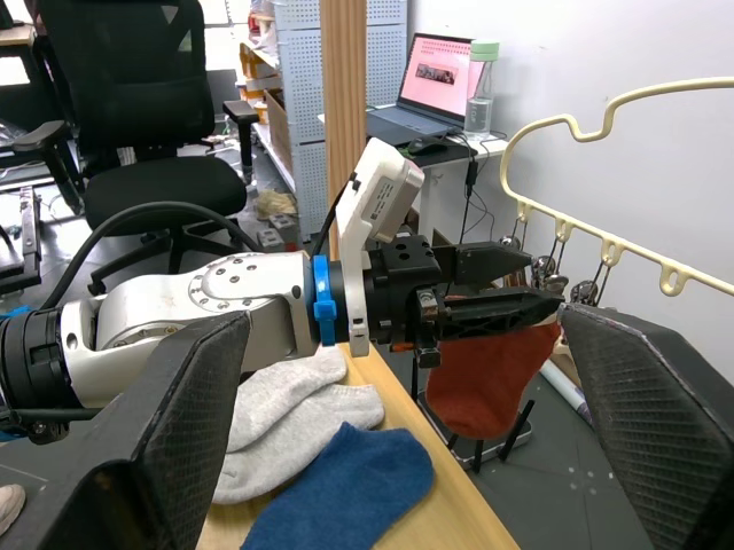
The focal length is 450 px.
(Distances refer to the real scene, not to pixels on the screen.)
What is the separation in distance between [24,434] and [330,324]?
161mm

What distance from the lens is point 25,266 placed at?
4.819ft

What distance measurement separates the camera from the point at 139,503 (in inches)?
2.42

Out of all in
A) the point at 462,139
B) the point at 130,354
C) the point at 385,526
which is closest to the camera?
the point at 130,354

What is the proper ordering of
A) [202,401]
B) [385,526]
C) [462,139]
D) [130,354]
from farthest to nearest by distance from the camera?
[462,139] → [385,526] → [130,354] → [202,401]

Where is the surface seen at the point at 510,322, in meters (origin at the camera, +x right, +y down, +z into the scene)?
(0.081, 0.028, 0.250)

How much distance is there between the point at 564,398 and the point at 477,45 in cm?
99.1

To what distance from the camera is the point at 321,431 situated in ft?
1.43

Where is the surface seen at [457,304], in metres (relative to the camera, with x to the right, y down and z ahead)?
(0.050, 0.018, 0.246)

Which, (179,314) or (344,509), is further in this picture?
(344,509)

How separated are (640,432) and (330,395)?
0.42 m

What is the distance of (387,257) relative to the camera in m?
0.24

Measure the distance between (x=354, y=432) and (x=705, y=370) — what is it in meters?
0.39

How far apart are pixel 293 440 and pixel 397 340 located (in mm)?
229

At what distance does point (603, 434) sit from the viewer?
0.290ft

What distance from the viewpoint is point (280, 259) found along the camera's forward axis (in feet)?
0.80

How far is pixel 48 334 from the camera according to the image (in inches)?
8.45

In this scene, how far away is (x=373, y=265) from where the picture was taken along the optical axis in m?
0.24

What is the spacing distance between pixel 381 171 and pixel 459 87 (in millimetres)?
1215

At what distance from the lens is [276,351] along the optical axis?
242 millimetres

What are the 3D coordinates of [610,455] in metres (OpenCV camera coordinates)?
(0.047, 0.035, 0.085)

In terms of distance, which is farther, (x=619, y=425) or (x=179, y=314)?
(x=179, y=314)

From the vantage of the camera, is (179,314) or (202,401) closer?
(202,401)
